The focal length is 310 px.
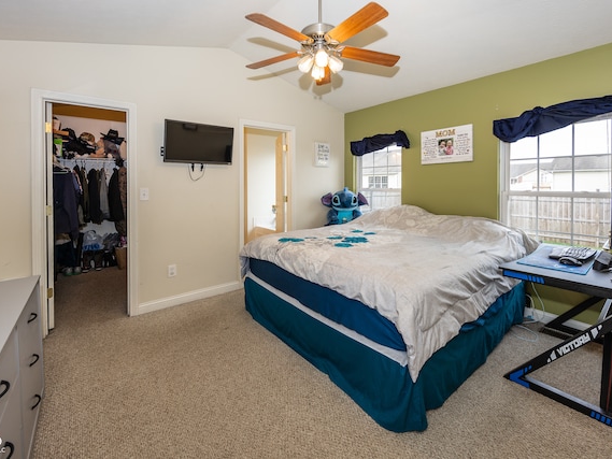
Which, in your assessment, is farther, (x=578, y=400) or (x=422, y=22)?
(x=422, y=22)

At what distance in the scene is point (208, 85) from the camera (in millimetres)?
3393

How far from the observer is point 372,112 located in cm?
426

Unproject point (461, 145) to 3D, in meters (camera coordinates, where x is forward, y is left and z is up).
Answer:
(3.34, -1.69, 0.91)

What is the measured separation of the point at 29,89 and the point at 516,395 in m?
4.13

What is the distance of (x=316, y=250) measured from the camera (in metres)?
2.34

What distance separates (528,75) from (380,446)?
10.8 ft

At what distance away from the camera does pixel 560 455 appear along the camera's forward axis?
145 centimetres

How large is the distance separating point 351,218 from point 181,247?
2211mm

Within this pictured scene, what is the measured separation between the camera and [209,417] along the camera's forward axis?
5.67ft

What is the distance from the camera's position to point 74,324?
2897 millimetres

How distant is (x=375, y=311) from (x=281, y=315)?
105 cm

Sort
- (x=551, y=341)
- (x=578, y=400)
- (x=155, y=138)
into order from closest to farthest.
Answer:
(x=578, y=400) < (x=551, y=341) < (x=155, y=138)

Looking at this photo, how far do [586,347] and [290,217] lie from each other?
3180 mm

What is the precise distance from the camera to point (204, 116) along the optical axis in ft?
11.1

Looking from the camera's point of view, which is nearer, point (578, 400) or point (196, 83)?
point (578, 400)

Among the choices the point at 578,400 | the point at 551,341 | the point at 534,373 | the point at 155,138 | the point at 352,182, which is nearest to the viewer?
the point at 578,400

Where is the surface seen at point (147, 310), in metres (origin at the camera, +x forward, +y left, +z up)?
(3.16, 1.59, -0.81)

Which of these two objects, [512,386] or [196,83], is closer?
[512,386]

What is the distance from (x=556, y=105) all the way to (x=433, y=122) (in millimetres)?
1166

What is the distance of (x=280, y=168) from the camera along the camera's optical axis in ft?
14.1

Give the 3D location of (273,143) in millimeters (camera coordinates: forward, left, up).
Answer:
(5685, 586, 1567)

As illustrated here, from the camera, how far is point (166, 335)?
2668 mm
